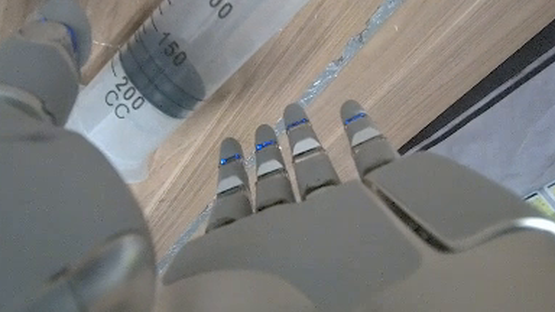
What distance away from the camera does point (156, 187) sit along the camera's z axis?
1.002 feet

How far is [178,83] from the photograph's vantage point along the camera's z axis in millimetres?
156

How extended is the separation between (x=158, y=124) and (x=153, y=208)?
19.0cm

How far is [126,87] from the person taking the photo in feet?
0.504

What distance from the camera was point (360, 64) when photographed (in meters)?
0.294

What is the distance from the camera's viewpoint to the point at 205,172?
0.324 meters

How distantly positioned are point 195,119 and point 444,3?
23.1 centimetres

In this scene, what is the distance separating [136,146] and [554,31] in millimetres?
485

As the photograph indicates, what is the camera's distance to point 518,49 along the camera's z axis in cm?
41.8

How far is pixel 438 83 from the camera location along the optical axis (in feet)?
1.284

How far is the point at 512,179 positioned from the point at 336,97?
0.252 meters

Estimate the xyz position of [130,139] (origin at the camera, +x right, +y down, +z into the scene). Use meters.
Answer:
(-0.078, -0.008, 0.168)

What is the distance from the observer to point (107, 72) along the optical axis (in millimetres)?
157

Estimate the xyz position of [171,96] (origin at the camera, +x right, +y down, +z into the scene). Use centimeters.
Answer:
(-5.4, -2.8, 15.9)

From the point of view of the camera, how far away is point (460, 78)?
40.7cm

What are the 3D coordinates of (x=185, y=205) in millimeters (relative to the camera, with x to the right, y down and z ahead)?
(-103, 50, 358)
